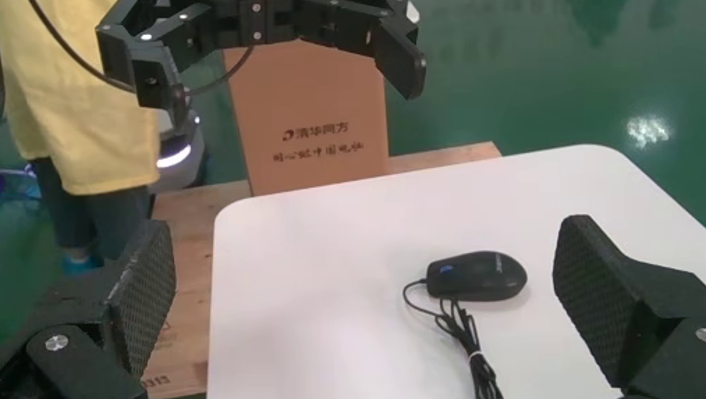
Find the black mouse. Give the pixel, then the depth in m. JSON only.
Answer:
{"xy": [475, 274], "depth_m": 0.553}

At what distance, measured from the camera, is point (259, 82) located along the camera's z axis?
1159mm

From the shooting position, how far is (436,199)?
673mm

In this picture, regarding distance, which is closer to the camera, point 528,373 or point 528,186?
point 528,373

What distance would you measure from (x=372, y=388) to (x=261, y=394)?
9.1cm

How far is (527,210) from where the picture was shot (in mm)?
647

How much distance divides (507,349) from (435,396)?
3.06 inches

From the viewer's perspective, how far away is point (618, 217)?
0.63 metres

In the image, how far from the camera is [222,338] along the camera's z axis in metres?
0.54

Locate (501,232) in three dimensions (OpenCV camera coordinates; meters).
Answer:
(0.150, 0.034, 0.621)

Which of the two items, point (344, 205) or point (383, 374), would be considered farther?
point (344, 205)

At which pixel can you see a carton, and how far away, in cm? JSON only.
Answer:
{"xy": [315, 118], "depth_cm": 121.8}

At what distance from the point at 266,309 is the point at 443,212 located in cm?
21.8

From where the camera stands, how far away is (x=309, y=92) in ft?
3.88

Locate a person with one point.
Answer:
(71, 99)

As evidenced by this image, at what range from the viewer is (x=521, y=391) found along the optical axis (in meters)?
0.47

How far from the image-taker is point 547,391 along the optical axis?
474 mm

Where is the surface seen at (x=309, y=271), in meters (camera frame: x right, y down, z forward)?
(-0.043, 0.072, 0.598)

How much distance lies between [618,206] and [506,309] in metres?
0.19
